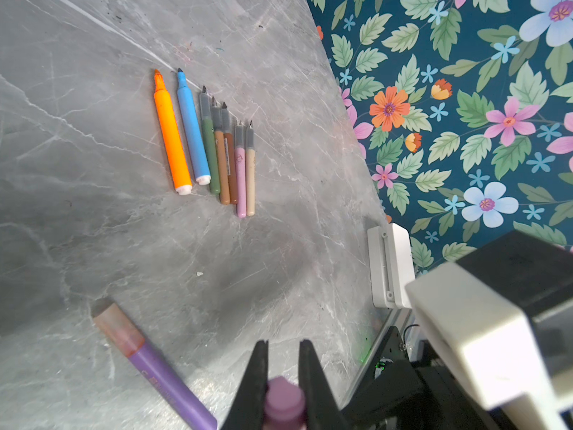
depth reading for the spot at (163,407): 18.8cm.
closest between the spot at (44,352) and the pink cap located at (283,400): The pink cap located at (283,400).
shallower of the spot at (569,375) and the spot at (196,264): The spot at (569,375).
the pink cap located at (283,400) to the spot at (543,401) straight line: 7.7cm.
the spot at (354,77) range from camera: 58.7cm.
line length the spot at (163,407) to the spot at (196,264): 10.8cm.
